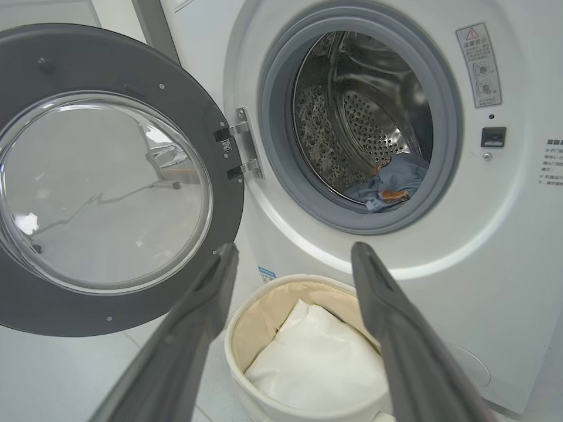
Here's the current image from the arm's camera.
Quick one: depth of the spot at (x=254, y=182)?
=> Roughly 58.5 cm from the viewpoint.
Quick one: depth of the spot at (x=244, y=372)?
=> Roughly 50.8 cm from the viewpoint.
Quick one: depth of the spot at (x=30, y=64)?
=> Roughly 34.6 cm from the viewpoint.
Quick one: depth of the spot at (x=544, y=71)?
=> Roughly 22.0 cm from the viewpoint.
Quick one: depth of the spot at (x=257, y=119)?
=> Roughly 49.8 cm from the viewpoint.
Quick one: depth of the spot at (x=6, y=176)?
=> Roughly 35.2 cm from the viewpoint.
